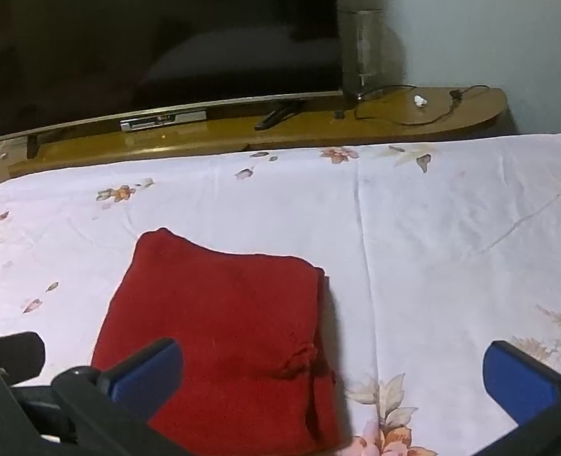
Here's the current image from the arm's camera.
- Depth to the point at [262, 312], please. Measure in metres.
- 0.410 m.
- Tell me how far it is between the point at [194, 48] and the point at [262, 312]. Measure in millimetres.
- 997 mm.
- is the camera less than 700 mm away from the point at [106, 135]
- No.
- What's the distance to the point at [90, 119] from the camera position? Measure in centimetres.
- 135.0 cm.
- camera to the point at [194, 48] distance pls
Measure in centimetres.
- 119.9 cm.
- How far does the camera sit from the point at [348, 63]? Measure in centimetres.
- 129.2 cm.
